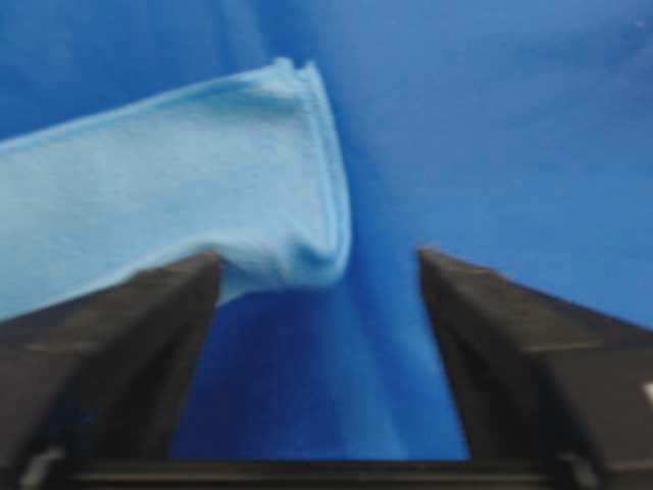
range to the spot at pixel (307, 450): 20.6 cm
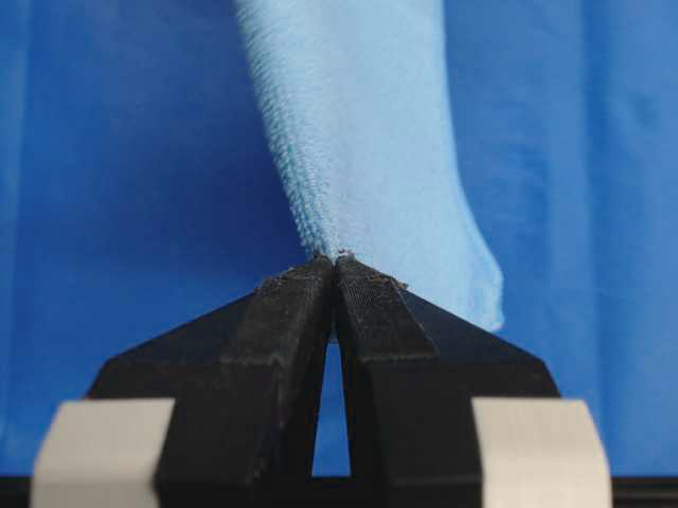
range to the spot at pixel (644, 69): 31.5 cm
